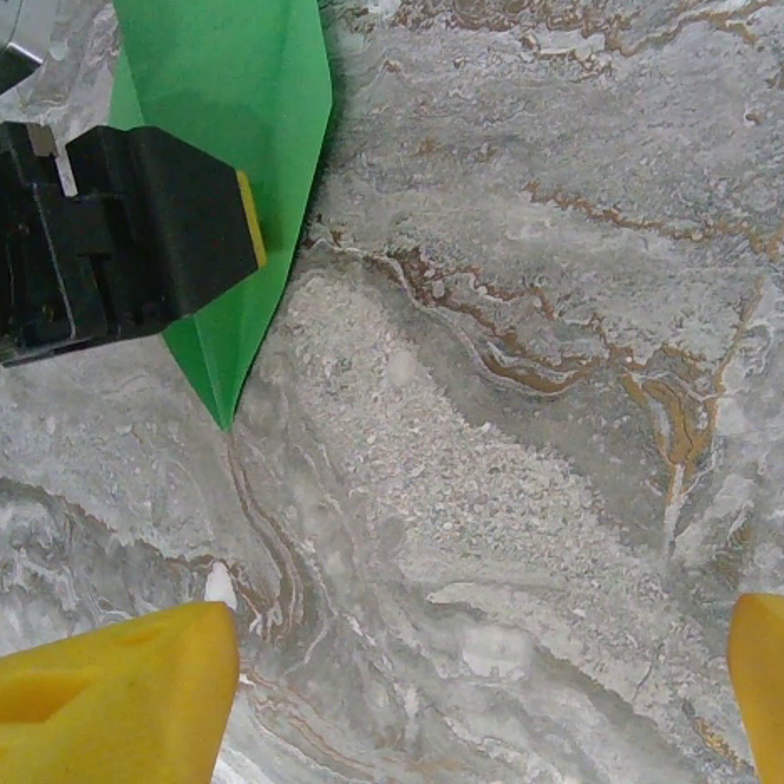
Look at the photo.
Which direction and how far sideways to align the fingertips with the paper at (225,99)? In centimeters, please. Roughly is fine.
10 left
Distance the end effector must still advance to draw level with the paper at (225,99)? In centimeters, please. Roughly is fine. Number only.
21
